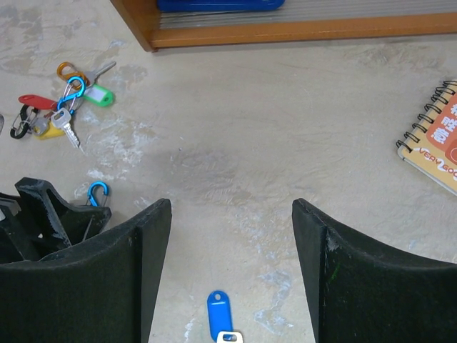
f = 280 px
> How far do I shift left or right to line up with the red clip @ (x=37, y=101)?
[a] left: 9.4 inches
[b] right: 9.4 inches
[a]
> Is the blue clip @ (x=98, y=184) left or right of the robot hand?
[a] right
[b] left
[b]
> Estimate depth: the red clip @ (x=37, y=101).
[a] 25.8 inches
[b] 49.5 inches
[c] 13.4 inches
[c]
